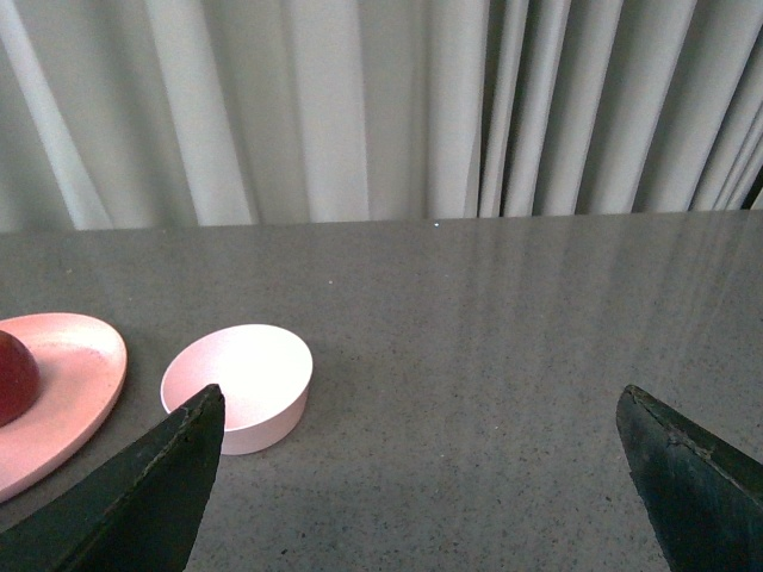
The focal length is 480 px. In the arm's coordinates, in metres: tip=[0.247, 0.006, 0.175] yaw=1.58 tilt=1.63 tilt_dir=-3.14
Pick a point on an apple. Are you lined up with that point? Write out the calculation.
Apple: at (19, 372)
Where the gripper would land if lowered vertically: below the picture
Gap right in the picture ≈ -0.318 m
Gap up in the picture ≈ 0.244 m
Picture right, in the arm's axes = (cos(yaw), sin(yaw)) = (cos(1.58), sin(1.58)) = (-0.009, 1.000)
Picture up, in the arm's axes = (-sin(yaw), cos(yaw)) = (-1.000, -0.009)
Move = gap right × picture right + gap up × picture up = -0.318 × (-0.009, 1.000) + 0.244 × (-1.000, -0.009) = (-0.241, -0.320) m
New position = tip + move = (0.247, 0.006) + (-0.241, -0.320) = (0.006, -0.314) m
Length of the move = √((-0.241)² + (-0.320)²) = 0.401 m
Lined up (within 0.02 m)? 0.401 ≥ 0.02, so no
